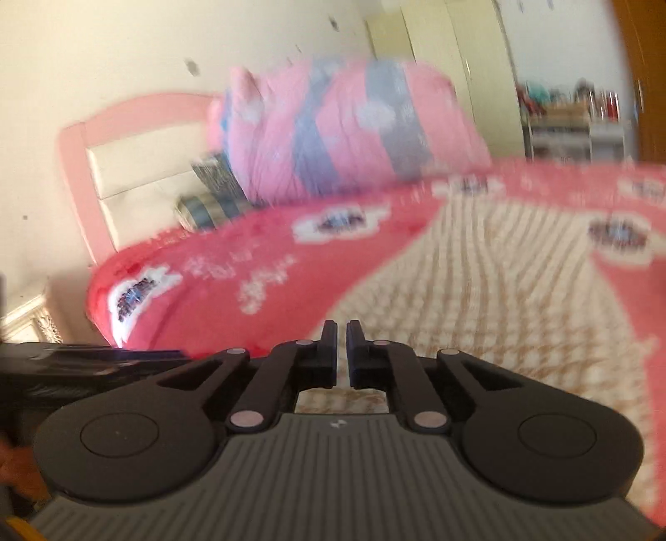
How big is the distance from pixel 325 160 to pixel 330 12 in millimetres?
1723

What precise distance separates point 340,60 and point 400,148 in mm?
459

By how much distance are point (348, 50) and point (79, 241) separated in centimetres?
210.8

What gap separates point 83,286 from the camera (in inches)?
32.38

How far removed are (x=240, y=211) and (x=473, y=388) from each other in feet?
3.462

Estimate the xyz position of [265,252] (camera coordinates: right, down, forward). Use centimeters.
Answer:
(-15.6, -1.9, 65.1)

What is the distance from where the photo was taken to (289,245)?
674 mm

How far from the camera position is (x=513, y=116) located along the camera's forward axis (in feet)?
5.821

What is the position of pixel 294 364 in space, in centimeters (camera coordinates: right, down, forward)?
(-1.3, 2.9, 8.4)

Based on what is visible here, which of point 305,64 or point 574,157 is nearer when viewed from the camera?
point 305,64

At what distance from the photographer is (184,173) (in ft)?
3.460

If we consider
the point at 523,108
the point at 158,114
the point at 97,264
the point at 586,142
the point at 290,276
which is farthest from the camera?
the point at 523,108

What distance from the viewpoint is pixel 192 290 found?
1.688ft

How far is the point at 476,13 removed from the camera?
5.017 ft

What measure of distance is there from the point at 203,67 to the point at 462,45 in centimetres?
175.2

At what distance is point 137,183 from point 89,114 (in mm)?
376

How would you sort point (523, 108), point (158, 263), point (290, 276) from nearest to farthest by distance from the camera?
point (290, 276)
point (158, 263)
point (523, 108)

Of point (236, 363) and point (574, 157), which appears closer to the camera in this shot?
point (236, 363)

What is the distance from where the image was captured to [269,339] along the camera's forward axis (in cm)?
34.7

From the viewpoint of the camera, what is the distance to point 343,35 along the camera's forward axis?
187.2 cm

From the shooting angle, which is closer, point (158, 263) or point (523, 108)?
point (158, 263)

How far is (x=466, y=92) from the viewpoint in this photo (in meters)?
1.874

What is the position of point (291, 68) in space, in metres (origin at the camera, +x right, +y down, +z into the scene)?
(-0.179, -0.724, 1.000)
